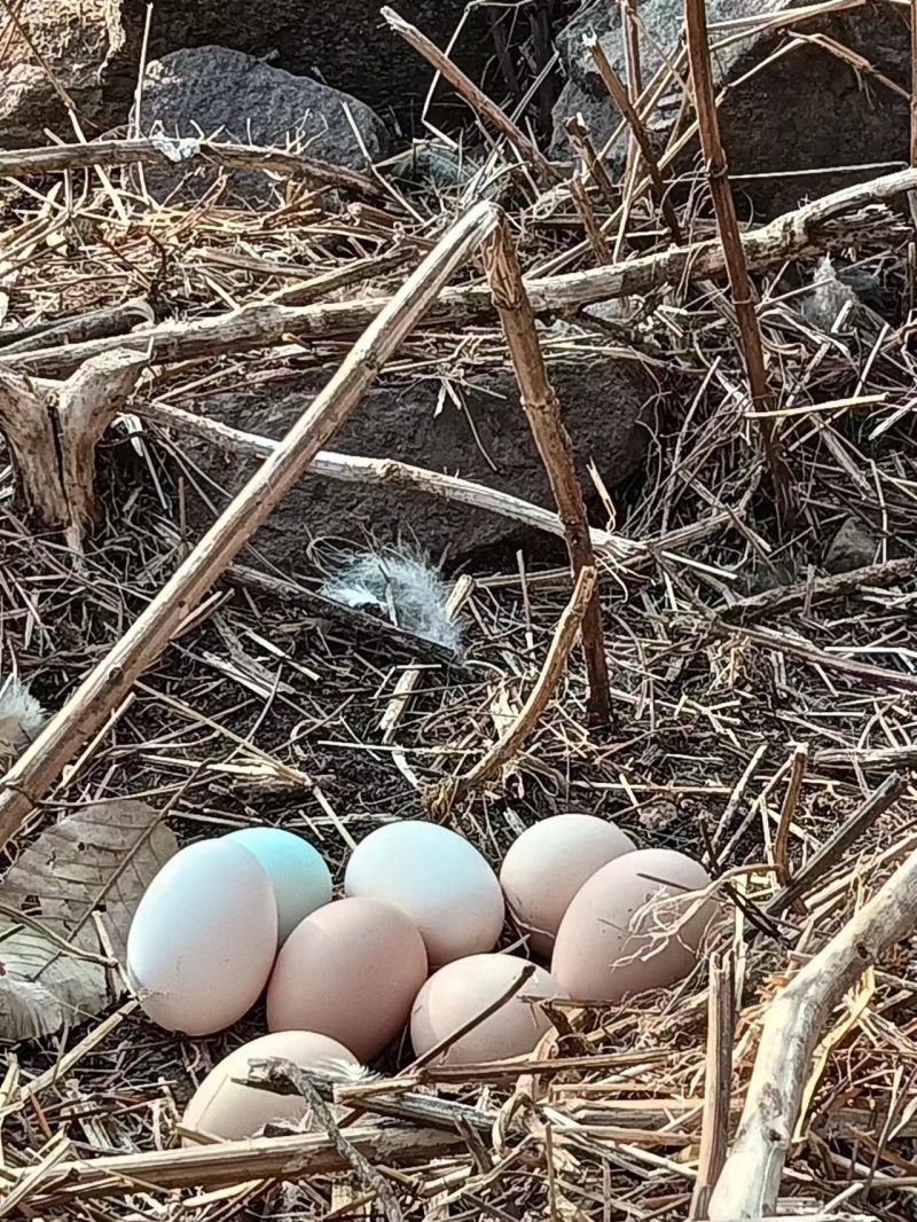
Query: Which has the lower depth value, the pale blue egg at x=289, y=872 or the rock at x=431, y=448?
Result: the pale blue egg
Query: distance camera the white feather at x=397, y=592
Result: 33.7 inches
Query: the depth at the thin stick at x=548, y=446?
Result: 27.7 inches
Query: Is the egg at x=203, y=939 nearer than 10 inches to the camera or not? Answer yes or no.
Result: no
Query: How much farther away does the spot at pixel x=157, y=7 sit than the spot at pixel x=200, y=650?
Result: 13.5 inches
Query: Out of the brown egg at x=251, y=1103 and the spot at pixel x=203, y=789, which is closer in?
Result: the brown egg at x=251, y=1103
